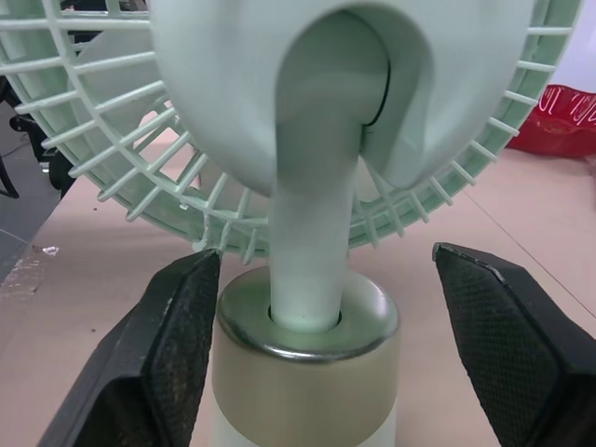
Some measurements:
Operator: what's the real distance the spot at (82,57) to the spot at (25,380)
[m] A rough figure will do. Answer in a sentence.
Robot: The distance separating the spot at (82,57) and the spot at (25,380) is roughly 0.18 m.
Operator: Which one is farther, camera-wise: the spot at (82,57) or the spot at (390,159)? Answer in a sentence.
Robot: Between the spot at (390,159) and the spot at (82,57), the one that lies farther from the camera is the spot at (82,57).
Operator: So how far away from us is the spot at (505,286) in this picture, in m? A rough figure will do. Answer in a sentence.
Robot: The range from the camera to the spot at (505,286) is 0.07 m.
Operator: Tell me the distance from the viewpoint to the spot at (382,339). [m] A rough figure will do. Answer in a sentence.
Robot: The camera is separated from the spot at (382,339) by 0.10 m.
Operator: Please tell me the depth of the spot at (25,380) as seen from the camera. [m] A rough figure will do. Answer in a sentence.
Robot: From the lens, the spot at (25,380) is about 0.19 m away.
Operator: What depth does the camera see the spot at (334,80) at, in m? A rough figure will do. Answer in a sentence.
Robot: Measured from the camera, the spot at (334,80) is 0.06 m away.
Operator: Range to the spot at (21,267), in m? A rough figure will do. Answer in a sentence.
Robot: Along the camera's viewing axis, the spot at (21,267) is 0.26 m out.
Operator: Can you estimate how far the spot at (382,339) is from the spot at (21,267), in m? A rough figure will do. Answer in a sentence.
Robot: The spot at (382,339) lies at a distance from the spot at (21,267) of about 0.27 m.
